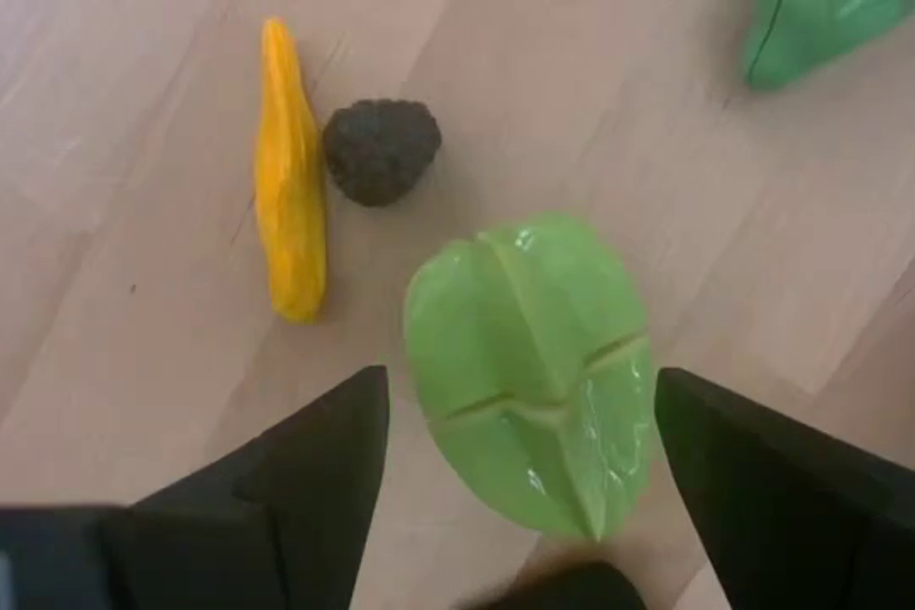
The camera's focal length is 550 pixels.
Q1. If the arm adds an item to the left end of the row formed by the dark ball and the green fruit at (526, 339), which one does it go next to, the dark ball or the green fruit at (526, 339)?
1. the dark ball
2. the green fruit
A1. 1

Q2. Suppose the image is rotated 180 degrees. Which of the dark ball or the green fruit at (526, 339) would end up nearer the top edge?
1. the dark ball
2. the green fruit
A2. 2

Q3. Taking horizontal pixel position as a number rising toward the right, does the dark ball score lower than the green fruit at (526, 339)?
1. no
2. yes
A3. 2

